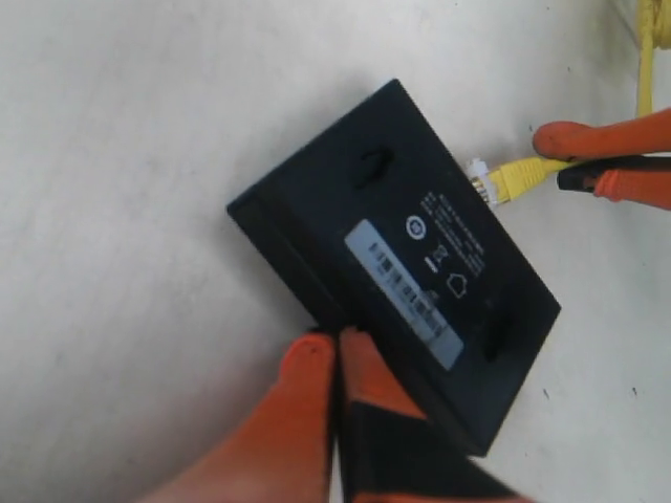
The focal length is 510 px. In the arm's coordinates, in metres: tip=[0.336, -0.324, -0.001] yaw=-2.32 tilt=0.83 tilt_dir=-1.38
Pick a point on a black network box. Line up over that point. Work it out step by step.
Black network box: pixel (398, 245)
Going straight down, the gripper lands at: (329, 366)
Offset right in the image ~ 0.006 m
Offset up in the image ~ 0.026 m
Image right, in the arm's axes = (cos(yaw), sin(yaw)) = (cos(-2.32), sin(-2.32)) = (-0.681, -0.732)
Image up, in the arm's axes = (-sin(yaw), cos(yaw)) = (0.732, -0.681)
Move = offset right * image right + offset up * image up = 0.006 * (-0.681, -0.732) + 0.026 * (0.732, -0.681) = (0.015, -0.022) m
New position = tip + move = (0.336, -0.324) + (0.015, -0.022) = (0.351, -0.346) m
Distance to move = sqrt(0.015**2 + (-0.022)**2) = 0.027 m
Lined up to begin with (within 0.02 m)? 0.027 >= 0.02, so no
